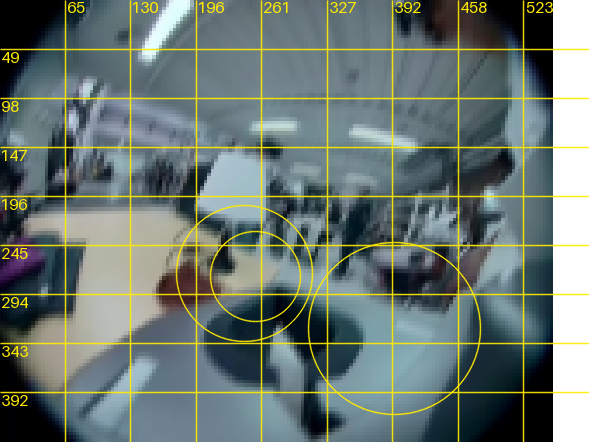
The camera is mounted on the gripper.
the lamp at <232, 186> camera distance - 0.29 metres
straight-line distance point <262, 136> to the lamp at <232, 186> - 4.46 metres
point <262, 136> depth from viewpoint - 3.84 metres
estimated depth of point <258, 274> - 0.44 metres
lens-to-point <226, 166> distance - 0.29 metres
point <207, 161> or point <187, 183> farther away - point <207, 161>
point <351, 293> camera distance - 1.59 metres
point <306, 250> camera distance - 2.98 metres
